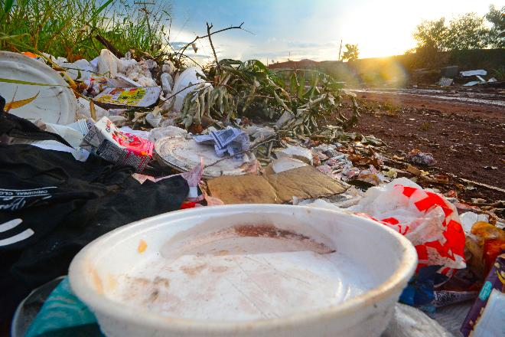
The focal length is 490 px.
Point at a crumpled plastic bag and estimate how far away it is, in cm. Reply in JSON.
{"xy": [419, 222], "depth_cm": 66.2}
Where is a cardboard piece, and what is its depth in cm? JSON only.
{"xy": [275, 187], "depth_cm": 94.0}
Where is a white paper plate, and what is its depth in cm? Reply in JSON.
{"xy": [193, 156], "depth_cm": 102.4}
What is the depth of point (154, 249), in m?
0.555
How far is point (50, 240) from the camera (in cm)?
62.2
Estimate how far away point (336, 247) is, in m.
0.564
